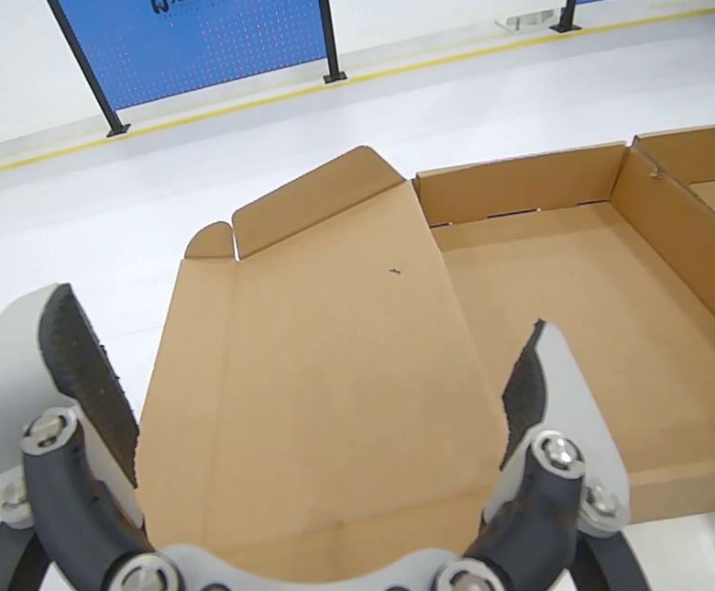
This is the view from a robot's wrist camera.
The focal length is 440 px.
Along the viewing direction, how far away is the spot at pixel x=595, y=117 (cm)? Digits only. 194.3
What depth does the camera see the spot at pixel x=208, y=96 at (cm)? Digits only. 292.7
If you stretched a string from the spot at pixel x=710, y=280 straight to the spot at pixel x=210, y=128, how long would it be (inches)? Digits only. 105.8
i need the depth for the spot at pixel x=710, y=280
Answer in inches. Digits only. 14.7
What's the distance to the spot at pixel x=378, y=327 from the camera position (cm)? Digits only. 33.0
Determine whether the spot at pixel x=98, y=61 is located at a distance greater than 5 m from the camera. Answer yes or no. no
